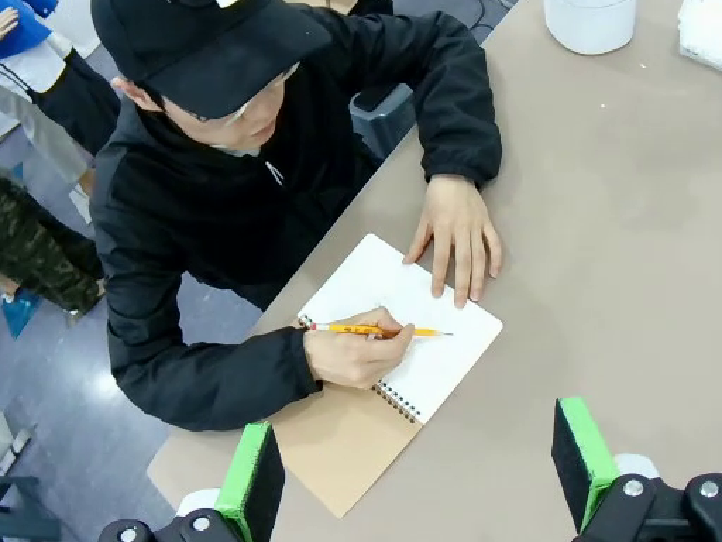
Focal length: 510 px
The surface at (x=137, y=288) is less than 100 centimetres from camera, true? yes
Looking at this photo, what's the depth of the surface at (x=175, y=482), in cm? It's about 58.9 centimetres away.
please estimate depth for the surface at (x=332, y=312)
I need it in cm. 61.5 centimetres or so.
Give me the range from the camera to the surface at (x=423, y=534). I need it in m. I'd say 0.479 metres.
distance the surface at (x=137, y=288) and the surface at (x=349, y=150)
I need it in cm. Estimated: 35.5 centimetres.
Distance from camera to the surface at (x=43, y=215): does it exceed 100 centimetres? yes
